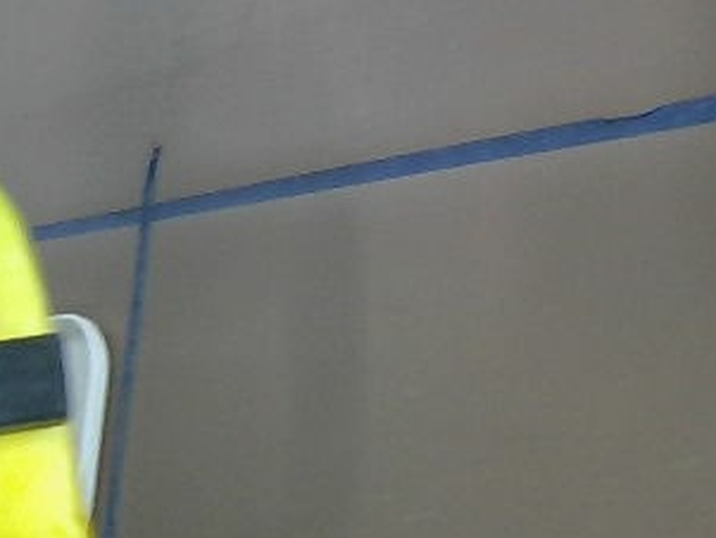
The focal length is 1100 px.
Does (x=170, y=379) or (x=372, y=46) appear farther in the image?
(x=170, y=379)

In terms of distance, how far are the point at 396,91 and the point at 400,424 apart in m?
0.146

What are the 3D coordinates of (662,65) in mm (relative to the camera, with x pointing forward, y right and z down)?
(392, 111, -74)

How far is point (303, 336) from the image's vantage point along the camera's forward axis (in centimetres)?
50.6

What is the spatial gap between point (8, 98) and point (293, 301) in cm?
33.1

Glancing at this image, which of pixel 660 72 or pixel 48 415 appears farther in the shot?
pixel 660 72

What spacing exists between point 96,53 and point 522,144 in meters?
0.340

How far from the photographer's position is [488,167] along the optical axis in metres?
0.443

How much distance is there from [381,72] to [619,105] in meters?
0.131

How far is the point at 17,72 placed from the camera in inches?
29.24

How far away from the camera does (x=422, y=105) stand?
47.6 centimetres

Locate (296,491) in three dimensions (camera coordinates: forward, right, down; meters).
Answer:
(0.494, -0.027, 0.097)

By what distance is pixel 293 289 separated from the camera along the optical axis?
0.516 m

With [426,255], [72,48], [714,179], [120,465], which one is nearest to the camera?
[714,179]

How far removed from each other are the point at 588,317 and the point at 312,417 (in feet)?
0.486

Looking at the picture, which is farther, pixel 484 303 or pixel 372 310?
pixel 372 310

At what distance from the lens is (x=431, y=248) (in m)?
0.459

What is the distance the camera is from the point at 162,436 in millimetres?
567

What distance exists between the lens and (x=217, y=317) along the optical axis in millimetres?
552

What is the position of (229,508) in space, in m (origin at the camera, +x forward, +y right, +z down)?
(0.523, -0.059, 0.110)

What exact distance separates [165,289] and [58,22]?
9.11 inches

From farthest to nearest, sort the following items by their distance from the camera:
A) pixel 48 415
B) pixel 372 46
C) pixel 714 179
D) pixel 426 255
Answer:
pixel 372 46 → pixel 426 255 → pixel 714 179 → pixel 48 415

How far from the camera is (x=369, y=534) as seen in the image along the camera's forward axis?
460 millimetres
